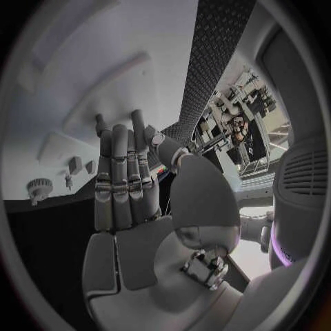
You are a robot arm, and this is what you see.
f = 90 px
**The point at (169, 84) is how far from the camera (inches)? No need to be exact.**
around 4 inches

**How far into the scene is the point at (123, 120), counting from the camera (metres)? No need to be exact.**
around 0.11 metres

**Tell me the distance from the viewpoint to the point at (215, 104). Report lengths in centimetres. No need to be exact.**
around 178 centimetres

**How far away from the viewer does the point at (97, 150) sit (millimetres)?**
around 140 millimetres

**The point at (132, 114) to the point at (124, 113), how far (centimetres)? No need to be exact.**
around 1 centimetre

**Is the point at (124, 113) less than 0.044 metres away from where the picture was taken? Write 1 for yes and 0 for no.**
0

